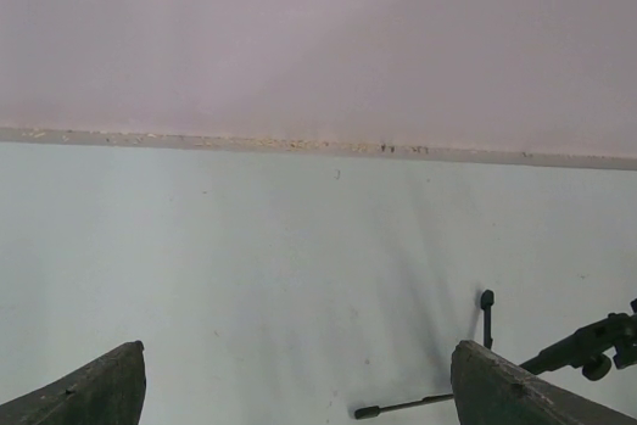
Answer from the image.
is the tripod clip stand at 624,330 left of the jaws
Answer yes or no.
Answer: No
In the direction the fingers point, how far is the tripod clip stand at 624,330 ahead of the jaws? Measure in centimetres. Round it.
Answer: 12 cm
